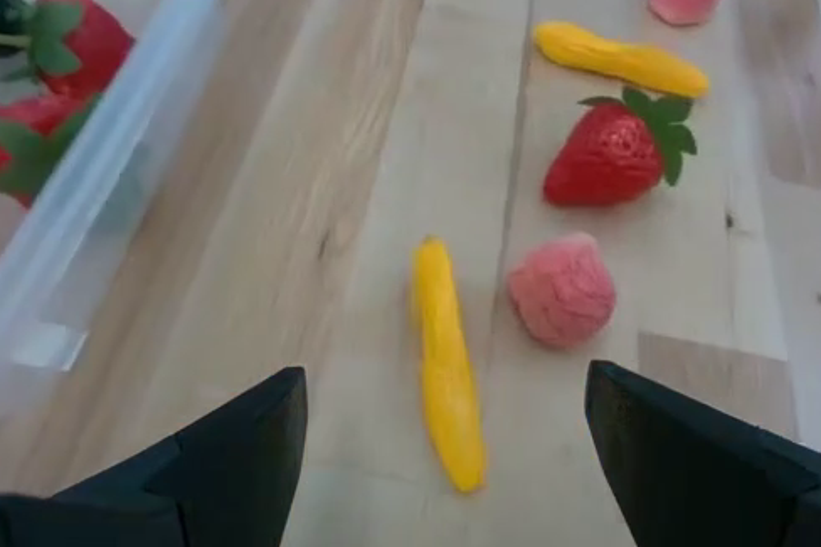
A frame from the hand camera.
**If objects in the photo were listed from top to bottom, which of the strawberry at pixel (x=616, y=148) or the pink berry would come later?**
the pink berry

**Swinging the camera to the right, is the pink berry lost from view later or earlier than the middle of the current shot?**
later

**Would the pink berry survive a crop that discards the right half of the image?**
no

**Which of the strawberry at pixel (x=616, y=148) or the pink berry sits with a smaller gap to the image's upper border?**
the strawberry

